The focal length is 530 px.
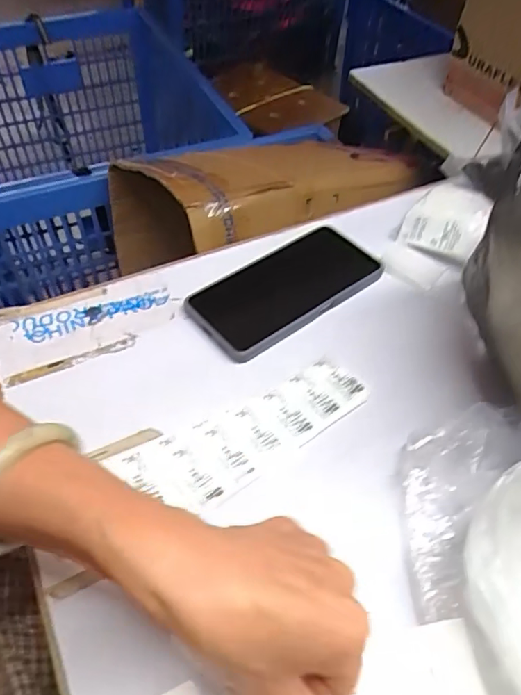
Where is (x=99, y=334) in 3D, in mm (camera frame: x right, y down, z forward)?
(-127, -10, 420)

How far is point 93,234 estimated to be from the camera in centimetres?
109.7

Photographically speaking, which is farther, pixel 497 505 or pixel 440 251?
pixel 440 251

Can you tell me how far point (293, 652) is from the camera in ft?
0.717

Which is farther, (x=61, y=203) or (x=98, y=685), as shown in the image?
(x=61, y=203)

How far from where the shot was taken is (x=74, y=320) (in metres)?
0.427

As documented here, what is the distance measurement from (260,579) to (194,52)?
2237 millimetres

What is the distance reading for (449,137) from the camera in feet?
2.712

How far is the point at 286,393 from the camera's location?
0.382 m

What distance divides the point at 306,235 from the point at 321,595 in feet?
1.113

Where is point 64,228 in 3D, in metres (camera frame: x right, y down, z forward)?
(-0.396, -0.242, 1.079)

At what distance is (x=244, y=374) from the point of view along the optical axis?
39.7 centimetres

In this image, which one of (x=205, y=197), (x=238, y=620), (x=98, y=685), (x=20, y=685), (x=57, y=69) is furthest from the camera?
(x=57, y=69)

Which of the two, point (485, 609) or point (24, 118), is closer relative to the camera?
point (485, 609)

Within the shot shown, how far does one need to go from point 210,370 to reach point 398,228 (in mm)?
239

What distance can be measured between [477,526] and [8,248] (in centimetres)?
104.4

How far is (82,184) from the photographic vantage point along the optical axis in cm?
101.5

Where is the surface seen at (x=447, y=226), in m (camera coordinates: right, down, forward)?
(0.164, -0.106, 0.467)

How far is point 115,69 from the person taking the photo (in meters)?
1.593

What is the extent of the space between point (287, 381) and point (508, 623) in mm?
202

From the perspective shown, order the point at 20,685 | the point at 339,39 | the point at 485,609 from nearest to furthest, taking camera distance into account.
the point at 485,609 → the point at 20,685 → the point at 339,39

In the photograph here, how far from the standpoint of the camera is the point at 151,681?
27.6 centimetres

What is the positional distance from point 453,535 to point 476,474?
0.126 ft
